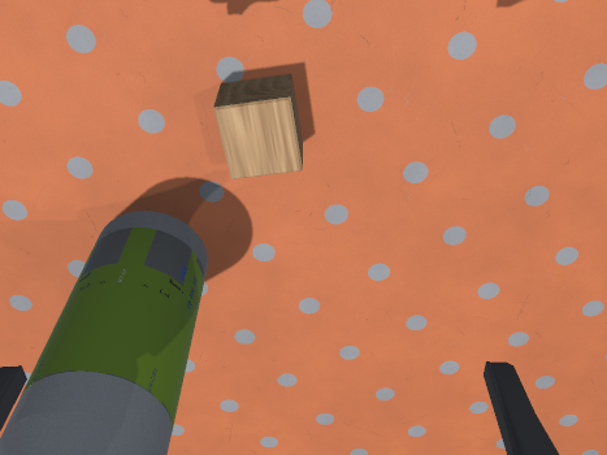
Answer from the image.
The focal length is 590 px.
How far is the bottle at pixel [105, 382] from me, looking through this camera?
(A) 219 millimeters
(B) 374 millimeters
(A)
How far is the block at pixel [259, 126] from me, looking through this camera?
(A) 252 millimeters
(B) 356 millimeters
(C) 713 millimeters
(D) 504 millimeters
(A)
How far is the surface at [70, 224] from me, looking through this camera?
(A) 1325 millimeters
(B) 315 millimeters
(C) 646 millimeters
(B)
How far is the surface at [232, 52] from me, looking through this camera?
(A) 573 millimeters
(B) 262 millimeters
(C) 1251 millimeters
(B)
